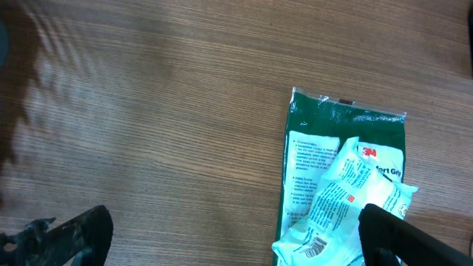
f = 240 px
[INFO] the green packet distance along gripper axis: 16.0 centimetres
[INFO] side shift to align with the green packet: 9.4 centimetres to the right
